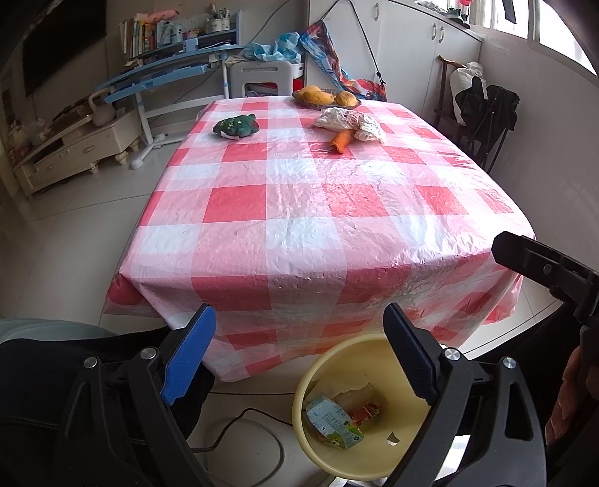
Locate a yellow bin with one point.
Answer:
[318, 442]

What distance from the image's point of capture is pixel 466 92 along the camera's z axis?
0.768m

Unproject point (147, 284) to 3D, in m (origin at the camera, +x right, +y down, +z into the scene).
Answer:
(-0.117, 0.032, 0.149)

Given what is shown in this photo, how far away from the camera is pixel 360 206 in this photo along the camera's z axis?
8.14 inches

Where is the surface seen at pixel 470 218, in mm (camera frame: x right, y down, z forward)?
(194, -28, 204)

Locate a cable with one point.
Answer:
[238,418]

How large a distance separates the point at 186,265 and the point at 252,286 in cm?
5.1

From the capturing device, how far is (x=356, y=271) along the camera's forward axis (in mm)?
163

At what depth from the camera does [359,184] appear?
0.761ft

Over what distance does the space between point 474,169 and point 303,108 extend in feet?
1.121

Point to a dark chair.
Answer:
(483, 112)

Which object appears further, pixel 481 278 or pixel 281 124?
pixel 281 124

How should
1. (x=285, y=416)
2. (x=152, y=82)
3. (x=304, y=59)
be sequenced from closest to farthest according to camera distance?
1. (x=285, y=416)
2. (x=152, y=82)
3. (x=304, y=59)

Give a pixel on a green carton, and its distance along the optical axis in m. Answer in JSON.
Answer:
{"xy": [333, 425], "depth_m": 0.319}

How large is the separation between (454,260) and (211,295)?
207 millimetres

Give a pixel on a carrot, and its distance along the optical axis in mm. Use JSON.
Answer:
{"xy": [341, 141], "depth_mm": 278}

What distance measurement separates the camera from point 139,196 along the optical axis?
2.947 ft

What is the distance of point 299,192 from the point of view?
217 mm

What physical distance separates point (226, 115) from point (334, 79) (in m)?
0.942

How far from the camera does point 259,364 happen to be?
0.311 m

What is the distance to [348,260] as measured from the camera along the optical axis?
0.164 meters

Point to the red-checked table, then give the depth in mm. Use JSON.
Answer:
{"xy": [300, 210], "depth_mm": 200}

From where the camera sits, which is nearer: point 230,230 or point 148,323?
point 230,230
